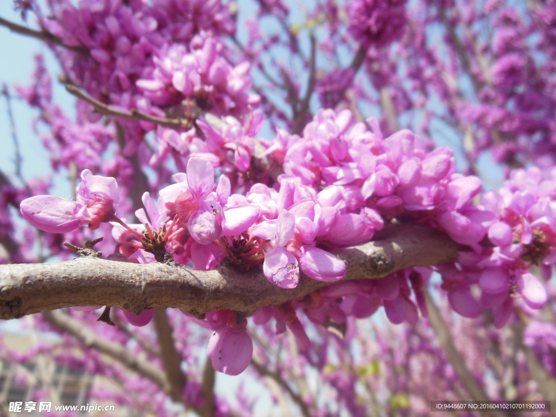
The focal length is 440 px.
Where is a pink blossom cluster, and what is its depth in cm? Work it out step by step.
Position in the image: (199, 78)
Edges: (145, 68), (258, 96)
Size in the image = sqrt((258 - 145)^2 + (96 - 68)^2) = 116 px
Physical size: about 3.1 cm
Depth = focal length * physical size / size in the image = 440 * 3.1 / 116 = 11.8 cm
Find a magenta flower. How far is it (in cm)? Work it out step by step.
Position in the image: (77, 210)
Edges: (26, 219), (117, 194)
Size in the image = sqrt((117 - 26)^2 + (219 - 194)^2) = 94 px
Physical size: about 1.5 cm
Depth = focal length * physical size / size in the image = 440 * 1.5 / 94 = 7.0 cm
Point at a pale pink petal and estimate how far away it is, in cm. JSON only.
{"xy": [51, 213], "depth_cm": 6.8}
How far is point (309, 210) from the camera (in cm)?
7.3
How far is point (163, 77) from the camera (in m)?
0.12
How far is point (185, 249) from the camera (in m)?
0.08
